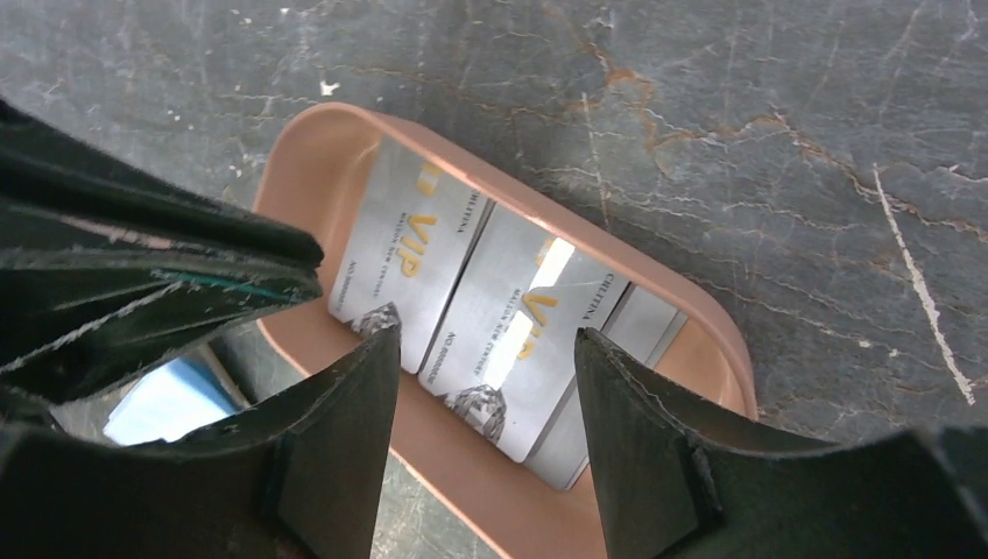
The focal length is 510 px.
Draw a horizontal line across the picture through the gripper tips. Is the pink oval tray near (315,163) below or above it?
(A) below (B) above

B

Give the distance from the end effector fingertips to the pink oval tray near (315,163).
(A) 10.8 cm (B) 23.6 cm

A

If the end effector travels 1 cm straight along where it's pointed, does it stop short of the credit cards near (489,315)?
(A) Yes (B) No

A

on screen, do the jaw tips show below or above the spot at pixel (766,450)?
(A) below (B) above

B

